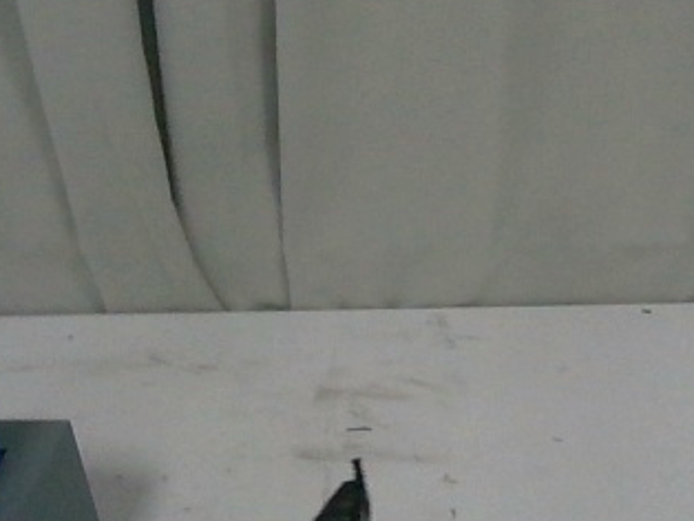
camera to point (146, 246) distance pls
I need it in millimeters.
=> 592 millimeters
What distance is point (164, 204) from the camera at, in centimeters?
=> 56 centimeters
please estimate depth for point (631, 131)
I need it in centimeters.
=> 53 centimeters
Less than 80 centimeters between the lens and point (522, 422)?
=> yes
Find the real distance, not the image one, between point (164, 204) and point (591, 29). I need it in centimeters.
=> 28 centimeters
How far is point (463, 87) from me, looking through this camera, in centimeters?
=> 52 centimeters
